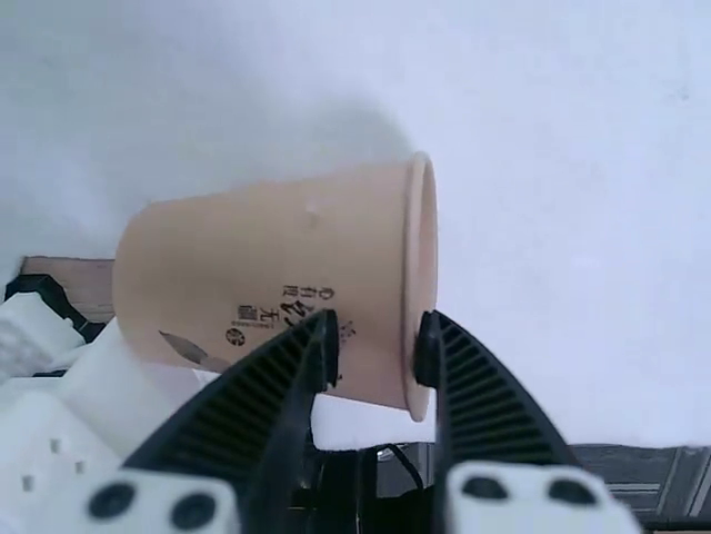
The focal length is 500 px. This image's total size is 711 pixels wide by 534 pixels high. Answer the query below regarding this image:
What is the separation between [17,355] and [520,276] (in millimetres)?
182

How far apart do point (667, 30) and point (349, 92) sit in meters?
0.09

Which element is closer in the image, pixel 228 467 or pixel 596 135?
pixel 228 467

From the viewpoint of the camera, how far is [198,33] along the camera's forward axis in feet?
0.49

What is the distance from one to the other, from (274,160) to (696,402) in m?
0.18

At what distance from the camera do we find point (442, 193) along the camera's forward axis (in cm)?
16.4

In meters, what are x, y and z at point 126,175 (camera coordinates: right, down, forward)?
(-0.081, -0.031, 0.170)

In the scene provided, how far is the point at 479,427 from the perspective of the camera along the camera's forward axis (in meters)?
0.09

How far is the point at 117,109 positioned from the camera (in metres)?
0.16

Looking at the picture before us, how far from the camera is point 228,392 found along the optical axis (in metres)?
0.10

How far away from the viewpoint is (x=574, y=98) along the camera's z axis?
0.15 m

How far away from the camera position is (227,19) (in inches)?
5.76

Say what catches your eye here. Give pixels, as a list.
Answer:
- paper cup [268,279]

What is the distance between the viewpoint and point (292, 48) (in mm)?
149

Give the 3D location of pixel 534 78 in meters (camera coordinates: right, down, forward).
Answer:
(0.049, -0.055, 0.147)

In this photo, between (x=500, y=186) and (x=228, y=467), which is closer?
(x=228, y=467)

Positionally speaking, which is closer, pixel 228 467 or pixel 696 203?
pixel 228 467

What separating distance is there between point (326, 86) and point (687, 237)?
0.13 meters
